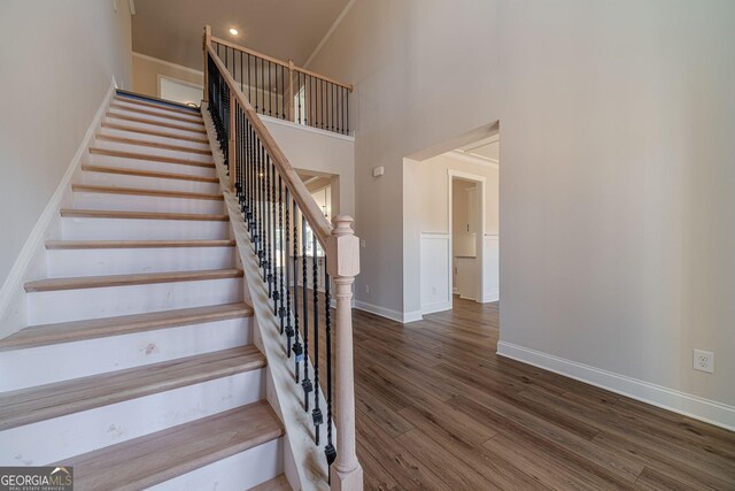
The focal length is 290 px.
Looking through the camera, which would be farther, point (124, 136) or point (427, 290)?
point (427, 290)

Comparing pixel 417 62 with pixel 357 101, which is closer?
pixel 417 62

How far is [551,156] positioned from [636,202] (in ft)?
2.21

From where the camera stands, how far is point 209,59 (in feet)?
11.7

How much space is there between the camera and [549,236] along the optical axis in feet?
7.82

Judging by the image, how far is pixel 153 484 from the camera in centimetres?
88

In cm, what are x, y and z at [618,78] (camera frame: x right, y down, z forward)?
(172, -114, 202)

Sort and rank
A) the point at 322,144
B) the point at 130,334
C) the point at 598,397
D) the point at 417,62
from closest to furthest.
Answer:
1. the point at 130,334
2. the point at 598,397
3. the point at 417,62
4. the point at 322,144

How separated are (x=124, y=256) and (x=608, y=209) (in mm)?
3068

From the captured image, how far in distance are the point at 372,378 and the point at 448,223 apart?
9.91ft

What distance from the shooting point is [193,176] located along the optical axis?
2.33m

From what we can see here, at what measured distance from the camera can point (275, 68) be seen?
6531 mm

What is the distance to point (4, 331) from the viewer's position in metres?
1.08

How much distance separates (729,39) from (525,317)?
82.2 inches

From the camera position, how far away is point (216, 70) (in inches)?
124

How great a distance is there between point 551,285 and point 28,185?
327cm

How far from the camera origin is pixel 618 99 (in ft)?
6.62

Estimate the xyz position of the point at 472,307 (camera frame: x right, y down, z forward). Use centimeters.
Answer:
(172, 101, 479)

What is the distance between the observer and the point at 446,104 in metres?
3.17

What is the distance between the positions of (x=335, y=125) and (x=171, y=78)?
432cm

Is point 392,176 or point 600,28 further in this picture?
point 392,176

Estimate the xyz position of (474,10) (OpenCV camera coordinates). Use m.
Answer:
(1.05, -2.30, 2.88)

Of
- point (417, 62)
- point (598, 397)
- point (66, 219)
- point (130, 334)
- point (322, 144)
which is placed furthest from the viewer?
point (322, 144)
